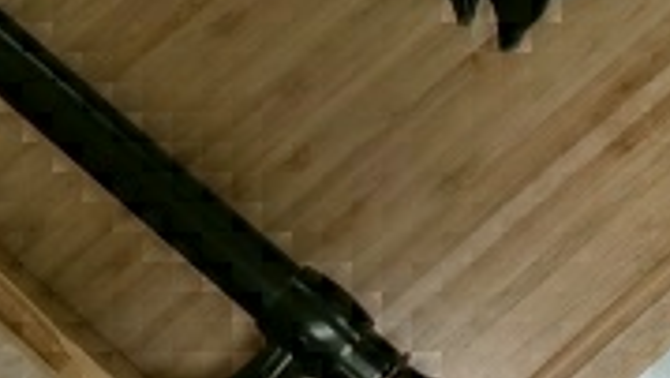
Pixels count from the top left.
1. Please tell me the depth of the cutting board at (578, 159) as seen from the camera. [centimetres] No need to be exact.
It's roughly 43 cm from the lens.
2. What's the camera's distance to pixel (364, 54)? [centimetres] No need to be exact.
Depth: 44 cm.
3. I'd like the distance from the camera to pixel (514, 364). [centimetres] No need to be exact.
Its depth is about 42 cm.
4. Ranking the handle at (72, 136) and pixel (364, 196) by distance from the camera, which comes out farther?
My answer is pixel (364, 196).
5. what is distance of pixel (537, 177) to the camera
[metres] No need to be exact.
Looks like 0.43 m.
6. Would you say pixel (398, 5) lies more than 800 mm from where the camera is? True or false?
False.
